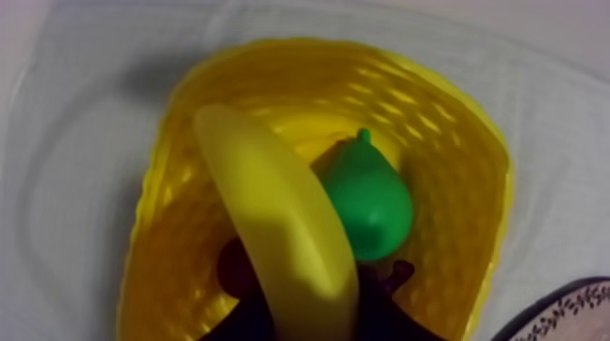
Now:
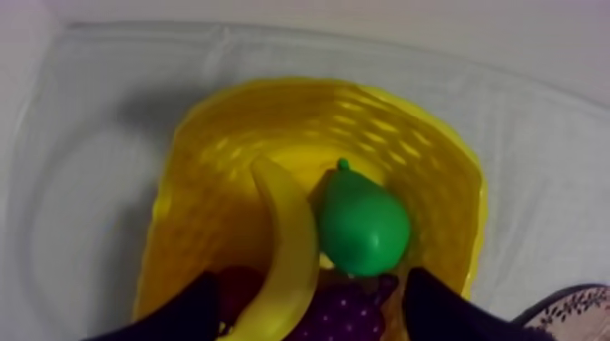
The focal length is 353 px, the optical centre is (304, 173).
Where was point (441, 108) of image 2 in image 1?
[459, 80]
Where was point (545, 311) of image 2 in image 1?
[557, 303]
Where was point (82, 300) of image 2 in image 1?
[78, 274]
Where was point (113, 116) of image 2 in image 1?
[111, 83]
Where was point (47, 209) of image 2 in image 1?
[44, 181]
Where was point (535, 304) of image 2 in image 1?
[548, 294]
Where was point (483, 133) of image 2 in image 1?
[502, 110]
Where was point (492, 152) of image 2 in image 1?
[511, 130]
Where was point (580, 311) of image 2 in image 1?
[593, 305]
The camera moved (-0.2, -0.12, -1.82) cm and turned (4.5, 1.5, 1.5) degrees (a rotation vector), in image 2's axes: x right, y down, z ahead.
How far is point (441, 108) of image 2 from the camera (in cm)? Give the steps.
Match in image 1: (459, 80)
Lens distortion: too large to triangulate
Estimated depth ≈ 28.1 cm
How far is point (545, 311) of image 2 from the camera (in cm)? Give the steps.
Match in image 1: (557, 303)
Lens distortion: too large to triangulate
Estimated depth ≈ 24.8 cm
